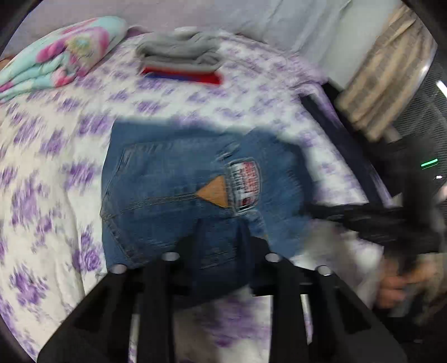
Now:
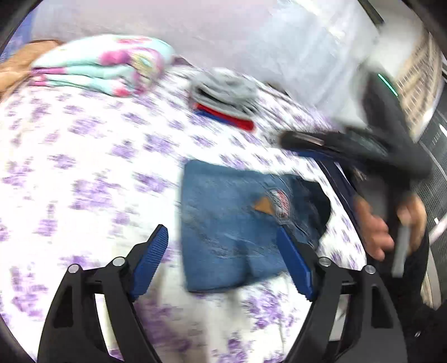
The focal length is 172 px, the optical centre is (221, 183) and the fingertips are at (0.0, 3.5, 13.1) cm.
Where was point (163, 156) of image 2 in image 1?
[95, 135]
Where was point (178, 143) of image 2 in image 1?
[116, 115]
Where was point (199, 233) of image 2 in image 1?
[115, 237]
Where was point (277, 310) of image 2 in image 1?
[248, 322]
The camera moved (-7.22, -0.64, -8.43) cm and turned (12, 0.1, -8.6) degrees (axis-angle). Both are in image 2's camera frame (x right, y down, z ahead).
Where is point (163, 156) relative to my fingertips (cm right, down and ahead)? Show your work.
Same point in image 1: (95, 135)
Lens distortion: too large to triangulate
Estimated depth ≈ 28.9 cm
Right of the camera ≈ -10.3 cm
Down from the camera ≈ -4.9 cm
Offset = (right, down, depth) - fingertips = (-10.3, -4.9, 28.9) - (0.0, 3.5, 13.1) = (-10.3, -8.4, 15.8) cm
Between the fingers? no
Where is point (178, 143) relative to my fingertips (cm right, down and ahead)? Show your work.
Same point in image 1: (116, 115)
Lens distortion: too large to triangulate
Estimated depth ≈ 33.6 cm
Right of the camera ≈ -8.7 cm
Down from the camera ≈ -8.3 cm
Offset = (right, down, depth) - fingertips = (-8.7, -8.3, 33.6) - (0.0, 3.5, 13.1) = (-8.7, -11.8, 20.5) cm
Between the fingers? no
